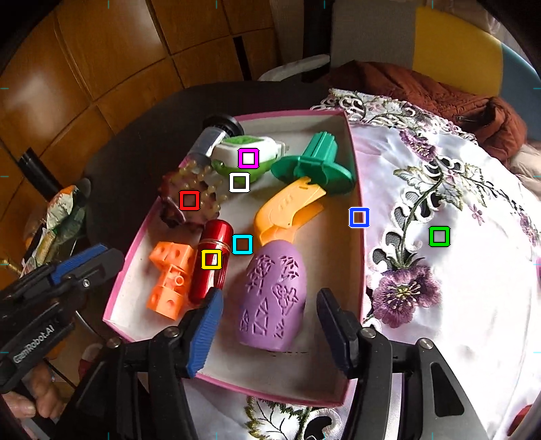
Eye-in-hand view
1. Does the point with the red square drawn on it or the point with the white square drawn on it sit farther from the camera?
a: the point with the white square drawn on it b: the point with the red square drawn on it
a
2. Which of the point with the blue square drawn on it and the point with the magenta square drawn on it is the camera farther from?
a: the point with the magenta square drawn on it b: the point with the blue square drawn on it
a
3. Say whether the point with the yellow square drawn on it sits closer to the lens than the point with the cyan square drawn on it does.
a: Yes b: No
a
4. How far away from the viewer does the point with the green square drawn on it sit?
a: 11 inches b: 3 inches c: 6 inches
c
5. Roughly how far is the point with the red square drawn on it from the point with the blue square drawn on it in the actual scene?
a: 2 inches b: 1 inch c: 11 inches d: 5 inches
d
